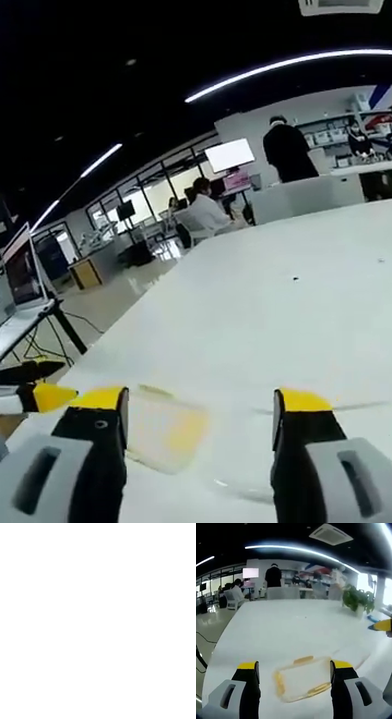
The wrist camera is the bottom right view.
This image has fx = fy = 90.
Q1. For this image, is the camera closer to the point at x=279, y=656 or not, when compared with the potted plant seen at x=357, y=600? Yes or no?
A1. Yes.

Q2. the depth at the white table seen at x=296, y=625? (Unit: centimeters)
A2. About 45.9 centimeters from the camera.

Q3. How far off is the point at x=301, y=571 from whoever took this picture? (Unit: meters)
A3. The camera is 4.491 meters from the point at x=301, y=571.

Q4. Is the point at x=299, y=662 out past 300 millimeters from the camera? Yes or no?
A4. No.

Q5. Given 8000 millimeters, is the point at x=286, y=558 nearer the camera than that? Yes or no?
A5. Yes.

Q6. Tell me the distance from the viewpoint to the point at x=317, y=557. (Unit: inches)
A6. Around 156.5 inches.

